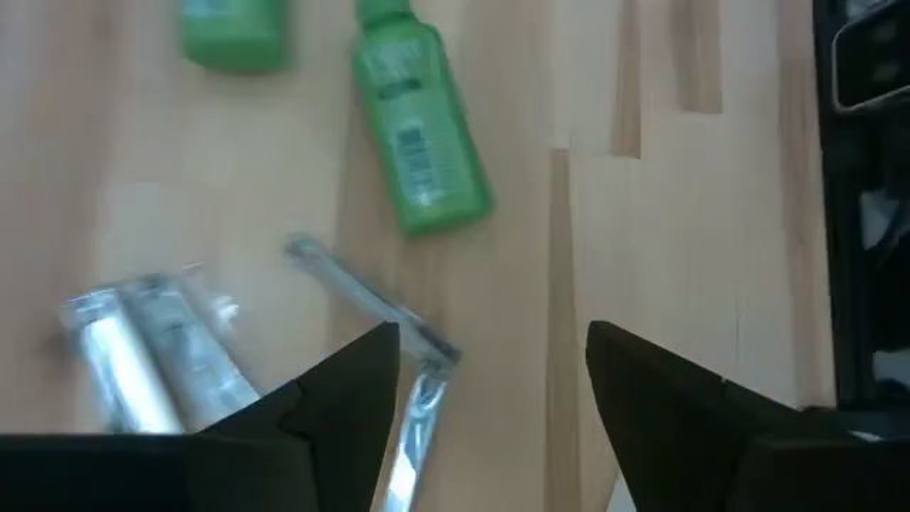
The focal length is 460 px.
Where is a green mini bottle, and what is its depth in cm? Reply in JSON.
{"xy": [413, 100], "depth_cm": 17.3}
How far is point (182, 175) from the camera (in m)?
0.180
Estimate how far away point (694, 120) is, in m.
0.220
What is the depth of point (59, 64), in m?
0.177
